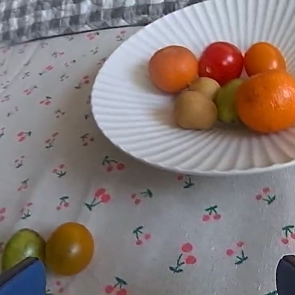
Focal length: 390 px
The red tomato at (221,59) less wide than 5 cm?
1: No
2: Yes
Answer: 2
For this image, determine the depth of the large orange at (270,101).
1: 43.4 cm
2: 21.4 cm
Answer: 2
If I drew a straight line from the red tomato at (221,59) to the large orange at (270,101), how long would it be?
1: 7.5 cm
2: 12.2 cm
Answer: 1
Estimate the camera's range to the red tomato at (221,59).
1: 42.5 cm
2: 27.3 cm
Answer: 2
